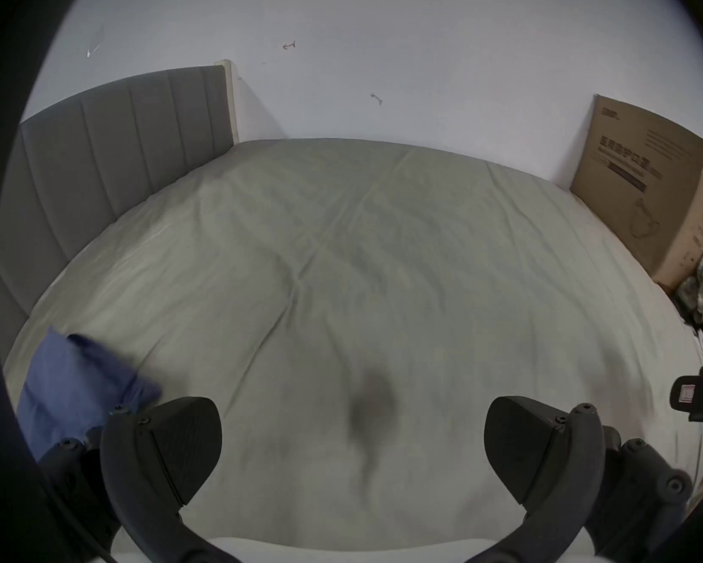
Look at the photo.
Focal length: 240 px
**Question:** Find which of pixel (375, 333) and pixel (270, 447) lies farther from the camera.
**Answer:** Pixel (375, 333)

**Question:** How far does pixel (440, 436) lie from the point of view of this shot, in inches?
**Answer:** Around 5.8 inches

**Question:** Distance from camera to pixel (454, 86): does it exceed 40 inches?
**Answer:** No

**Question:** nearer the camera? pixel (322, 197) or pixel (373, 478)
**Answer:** Pixel (373, 478)

